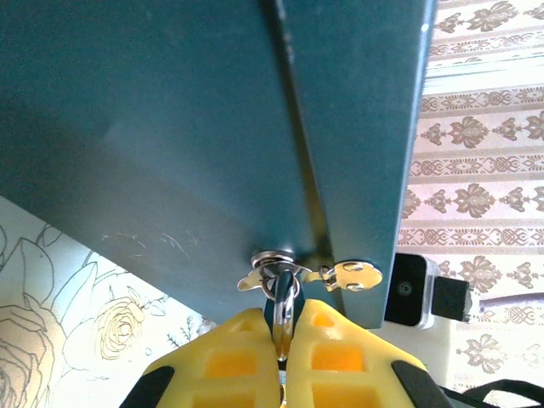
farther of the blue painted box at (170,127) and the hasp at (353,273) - The hasp
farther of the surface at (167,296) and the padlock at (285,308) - The surface at (167,296)
